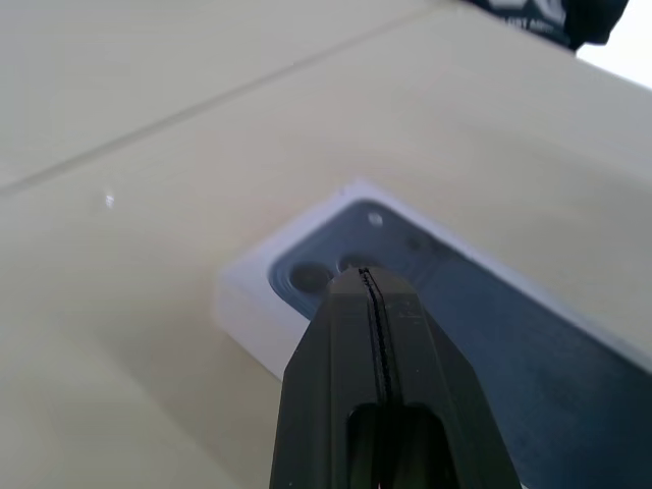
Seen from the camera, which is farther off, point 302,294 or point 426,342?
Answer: Point 302,294
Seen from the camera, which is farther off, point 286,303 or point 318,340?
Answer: Point 286,303
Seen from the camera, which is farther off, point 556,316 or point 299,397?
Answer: Point 556,316
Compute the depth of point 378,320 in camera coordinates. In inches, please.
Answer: 2.8 in
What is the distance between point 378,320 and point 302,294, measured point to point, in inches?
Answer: 2.3 in
